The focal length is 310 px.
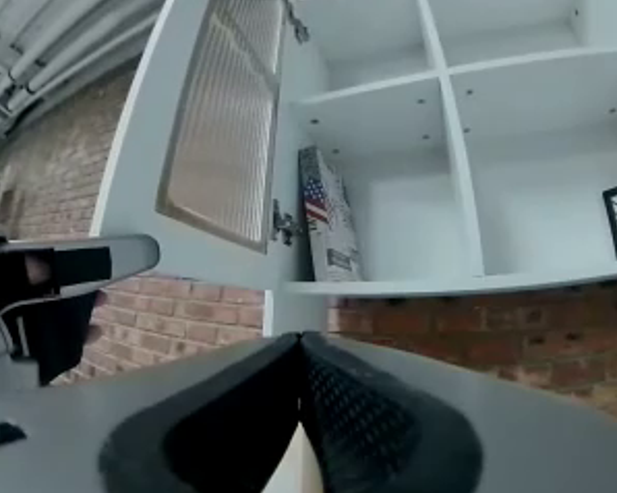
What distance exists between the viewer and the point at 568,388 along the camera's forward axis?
49.9 centimetres

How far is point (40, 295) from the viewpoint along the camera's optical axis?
0.438ft

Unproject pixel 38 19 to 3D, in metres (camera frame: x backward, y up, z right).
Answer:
(-1.358, 1.434, -1.883)

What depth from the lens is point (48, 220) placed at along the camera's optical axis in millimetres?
1378

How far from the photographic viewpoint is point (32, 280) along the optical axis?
129mm

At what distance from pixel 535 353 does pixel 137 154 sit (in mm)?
722

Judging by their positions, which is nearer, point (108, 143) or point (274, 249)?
point (274, 249)

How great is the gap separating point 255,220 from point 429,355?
46.1cm

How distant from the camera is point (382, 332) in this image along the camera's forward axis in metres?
0.671

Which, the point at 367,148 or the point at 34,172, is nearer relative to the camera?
the point at 367,148

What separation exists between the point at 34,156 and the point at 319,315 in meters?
2.356

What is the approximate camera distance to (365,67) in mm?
717

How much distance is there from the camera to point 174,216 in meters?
0.282

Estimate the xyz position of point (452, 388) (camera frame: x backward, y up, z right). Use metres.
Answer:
(-0.080, -0.039, 0.038)

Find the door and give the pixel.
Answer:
[199, 110]

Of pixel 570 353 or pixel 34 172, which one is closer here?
pixel 570 353

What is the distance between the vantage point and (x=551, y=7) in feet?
1.583

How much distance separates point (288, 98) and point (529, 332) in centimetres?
64.6
